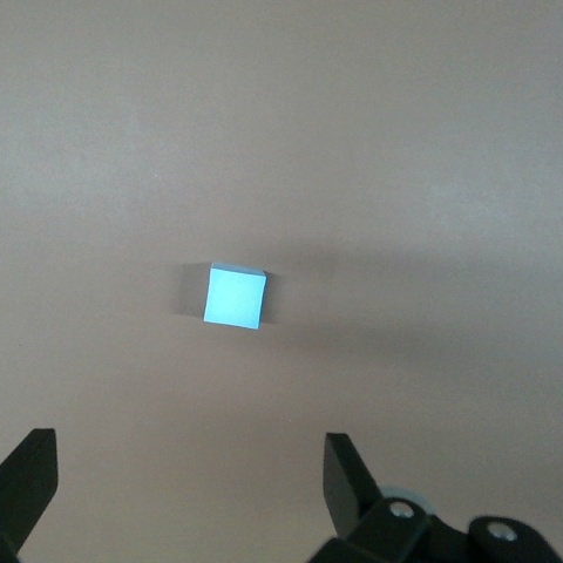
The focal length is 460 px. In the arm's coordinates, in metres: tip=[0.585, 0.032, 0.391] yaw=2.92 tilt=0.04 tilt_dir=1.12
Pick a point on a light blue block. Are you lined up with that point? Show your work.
Light blue block: pixel (235, 286)
Going straight down, the gripper lands at: (213, 303)
Error right in the picture ≈ 0.025 m
Error up in the picture ≈ 0.018 m
Picture right, in the arm's axes = (cos(yaw), sin(yaw)) = (cos(2.92), sin(2.92)) = (-0.976, 0.220)
Picture up, in the arm's axes = (-sin(yaw), cos(yaw)) = (-0.220, -0.976)
Move = error right × picture right + error up × picture up = 0.025 × (-0.976, 0.220) + 0.018 × (-0.220, -0.976) = (-0.028, -0.012) m
Goal = tip + move = (0.585, 0.032) + (-0.028, -0.012) = (0.557, 0.020) m
Length of the move = √((-0.028)² + (-0.012)²) = 0.030 m
Lined up (within 0.02 m)? 0.030 ≥ 0.02, so no
